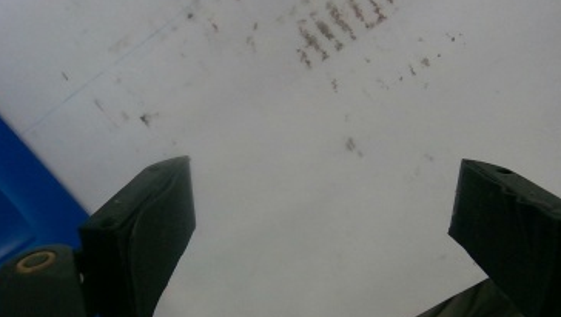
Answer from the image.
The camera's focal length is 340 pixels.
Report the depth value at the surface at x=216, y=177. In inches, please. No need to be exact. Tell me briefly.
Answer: Around 10 in.
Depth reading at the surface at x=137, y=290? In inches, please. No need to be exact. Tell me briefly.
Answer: Looks like 3 in.
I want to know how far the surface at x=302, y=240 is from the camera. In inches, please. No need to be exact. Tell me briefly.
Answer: It's roughly 10 in from the lens.
